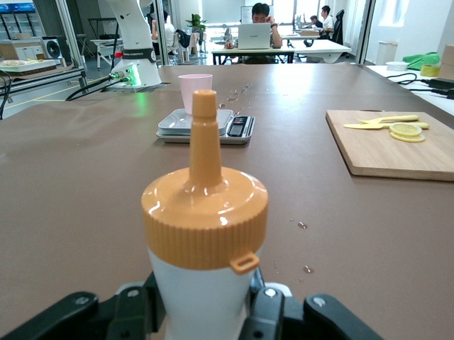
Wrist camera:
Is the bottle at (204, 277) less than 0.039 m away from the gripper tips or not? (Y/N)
N.
